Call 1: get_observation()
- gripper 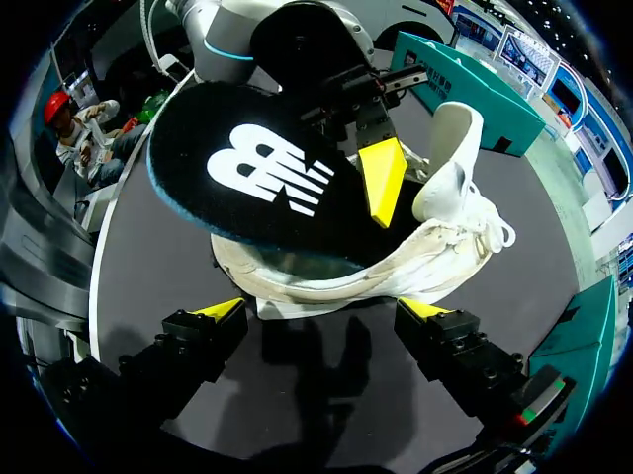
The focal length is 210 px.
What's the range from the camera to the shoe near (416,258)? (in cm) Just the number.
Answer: 11.3
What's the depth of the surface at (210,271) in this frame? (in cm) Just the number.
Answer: 19.5
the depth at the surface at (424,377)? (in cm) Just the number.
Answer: 15.2
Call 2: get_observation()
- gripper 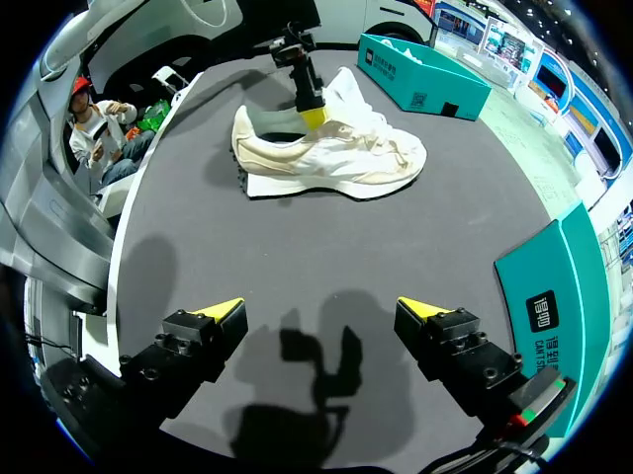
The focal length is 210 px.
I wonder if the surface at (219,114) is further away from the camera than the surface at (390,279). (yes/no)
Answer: Yes.
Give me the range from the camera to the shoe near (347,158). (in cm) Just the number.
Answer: 24.6
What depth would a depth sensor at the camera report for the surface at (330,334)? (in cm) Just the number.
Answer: 21.0
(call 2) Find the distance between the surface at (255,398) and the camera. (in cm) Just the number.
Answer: 16.8
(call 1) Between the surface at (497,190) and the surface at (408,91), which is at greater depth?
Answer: surface at (408,91)
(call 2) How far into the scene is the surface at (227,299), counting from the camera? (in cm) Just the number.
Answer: 22.3
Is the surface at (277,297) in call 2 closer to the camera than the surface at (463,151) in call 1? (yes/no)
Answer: No.
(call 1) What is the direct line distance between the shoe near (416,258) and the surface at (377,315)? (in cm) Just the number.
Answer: 9.6
